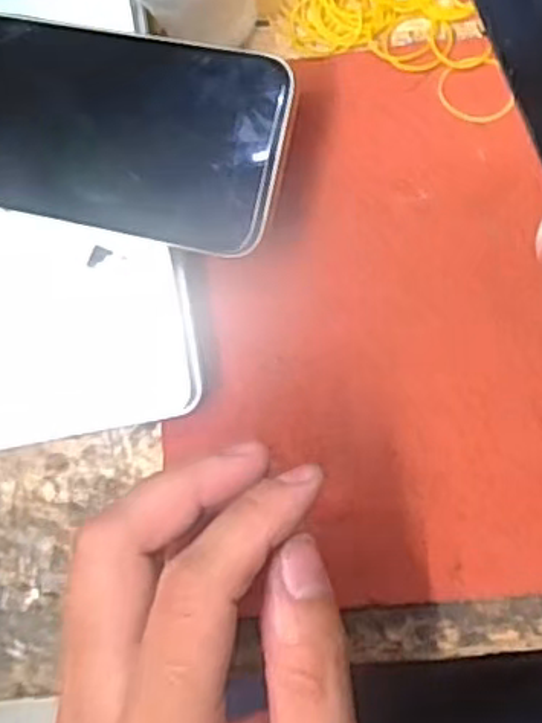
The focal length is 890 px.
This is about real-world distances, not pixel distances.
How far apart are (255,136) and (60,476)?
0.154 meters

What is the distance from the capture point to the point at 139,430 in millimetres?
357

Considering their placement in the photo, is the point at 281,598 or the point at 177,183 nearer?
the point at 281,598

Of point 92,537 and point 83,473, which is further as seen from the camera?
point 83,473

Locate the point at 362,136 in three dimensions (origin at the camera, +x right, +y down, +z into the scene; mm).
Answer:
(35, -86, 333)

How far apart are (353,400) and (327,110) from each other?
11.1 centimetres

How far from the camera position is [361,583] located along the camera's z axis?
33.4 cm

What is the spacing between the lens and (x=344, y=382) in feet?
1.108

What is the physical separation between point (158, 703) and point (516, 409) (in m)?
0.158

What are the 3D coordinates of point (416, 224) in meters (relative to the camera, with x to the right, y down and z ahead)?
(0.055, -0.051, 0.330)

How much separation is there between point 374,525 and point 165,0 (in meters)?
0.198

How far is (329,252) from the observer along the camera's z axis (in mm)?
335

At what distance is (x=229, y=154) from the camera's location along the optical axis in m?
0.300

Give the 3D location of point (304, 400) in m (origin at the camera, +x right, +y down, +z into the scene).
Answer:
(0.013, 0.013, 0.340)

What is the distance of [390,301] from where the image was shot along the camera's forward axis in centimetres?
33.3

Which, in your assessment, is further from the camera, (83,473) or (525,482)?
(83,473)

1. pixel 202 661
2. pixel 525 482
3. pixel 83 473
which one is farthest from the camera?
pixel 83 473

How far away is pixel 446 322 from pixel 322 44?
4.63 inches

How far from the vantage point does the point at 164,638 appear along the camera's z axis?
242 mm

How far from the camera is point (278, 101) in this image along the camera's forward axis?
29.2 cm

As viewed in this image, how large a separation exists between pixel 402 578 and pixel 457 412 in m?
0.061

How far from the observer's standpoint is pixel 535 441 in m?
0.327

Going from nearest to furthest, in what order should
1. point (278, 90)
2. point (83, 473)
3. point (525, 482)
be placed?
point (278, 90) < point (525, 482) < point (83, 473)
